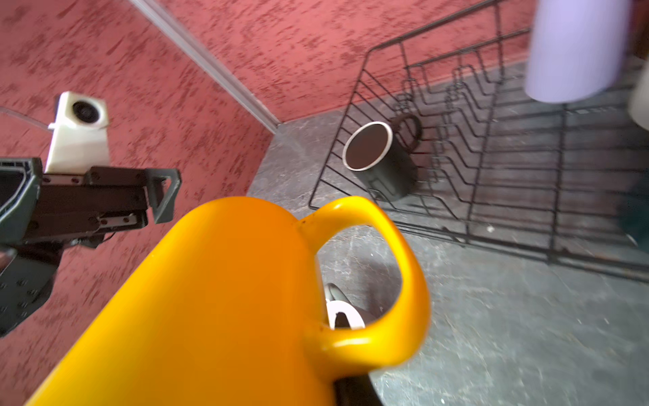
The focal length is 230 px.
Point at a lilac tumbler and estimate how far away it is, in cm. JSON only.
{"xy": [580, 31], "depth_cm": 23.3}
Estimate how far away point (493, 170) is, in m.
0.328
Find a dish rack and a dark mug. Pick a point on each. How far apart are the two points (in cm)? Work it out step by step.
Dish rack: at (530, 171), depth: about 29.9 cm
Dark mug: at (377, 158), depth: about 31.2 cm
Offset in the image plane: about 20.0 cm
Depth offset = 31.2 - 29.9 = 1.3 cm
Straight-line distance = sqrt(offset in the image plane^2 + depth offset^2) = sqrt(20.0^2 + 1.3^2) = 20.0 cm
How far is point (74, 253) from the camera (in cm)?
52.2
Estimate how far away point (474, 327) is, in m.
0.269
